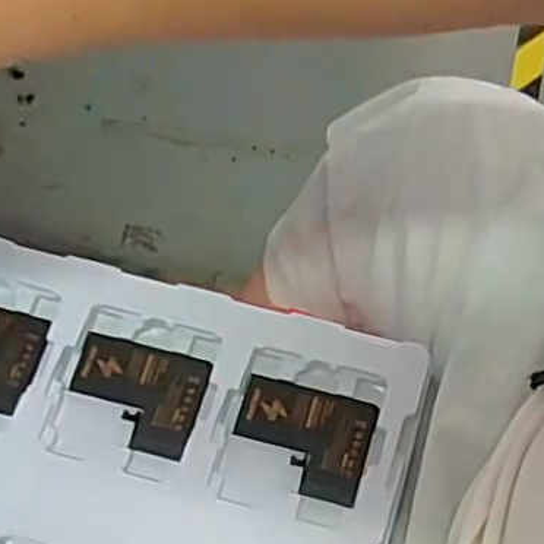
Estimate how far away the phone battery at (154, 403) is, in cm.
49.7
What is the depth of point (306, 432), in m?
0.487
